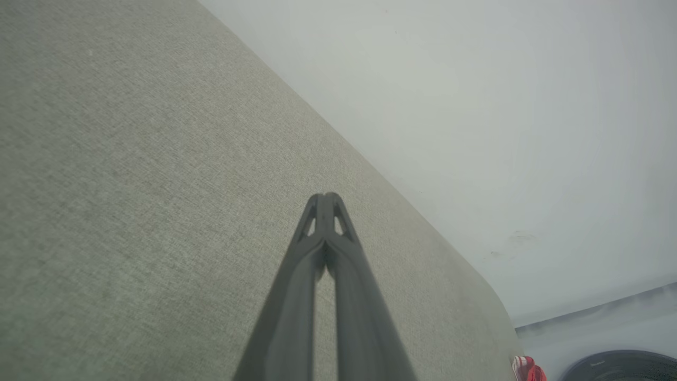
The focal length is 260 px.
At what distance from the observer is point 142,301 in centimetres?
13.7

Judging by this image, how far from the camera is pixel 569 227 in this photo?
0.754 m

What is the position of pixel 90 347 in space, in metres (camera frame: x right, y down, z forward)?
(-0.117, 0.079, 0.116)

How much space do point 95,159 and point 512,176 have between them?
807mm

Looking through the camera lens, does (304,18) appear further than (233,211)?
Yes

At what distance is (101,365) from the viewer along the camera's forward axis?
0.115 m

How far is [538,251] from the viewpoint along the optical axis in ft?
2.692

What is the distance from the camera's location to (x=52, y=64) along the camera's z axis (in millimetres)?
165

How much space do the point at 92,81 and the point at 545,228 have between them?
3.339 feet

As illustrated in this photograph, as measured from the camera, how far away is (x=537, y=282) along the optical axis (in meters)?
0.909

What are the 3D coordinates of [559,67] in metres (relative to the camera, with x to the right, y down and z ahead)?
(0.468, -0.237, 0.527)

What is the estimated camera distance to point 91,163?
0.497 feet

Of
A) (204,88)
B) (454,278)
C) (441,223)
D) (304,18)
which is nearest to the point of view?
(204,88)

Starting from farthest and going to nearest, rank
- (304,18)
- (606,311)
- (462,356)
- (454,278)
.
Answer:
(606,311) > (304,18) > (454,278) > (462,356)

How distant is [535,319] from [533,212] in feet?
2.057

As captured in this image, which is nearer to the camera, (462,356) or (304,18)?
(462,356)

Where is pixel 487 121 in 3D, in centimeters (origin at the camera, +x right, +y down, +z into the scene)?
(35.5, -13.9, 60.8)

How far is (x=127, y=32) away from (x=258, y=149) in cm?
15.7

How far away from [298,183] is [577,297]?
1.236m

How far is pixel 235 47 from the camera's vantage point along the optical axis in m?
0.370

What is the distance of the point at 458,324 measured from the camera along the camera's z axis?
0.367 m

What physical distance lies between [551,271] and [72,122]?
47.33 inches
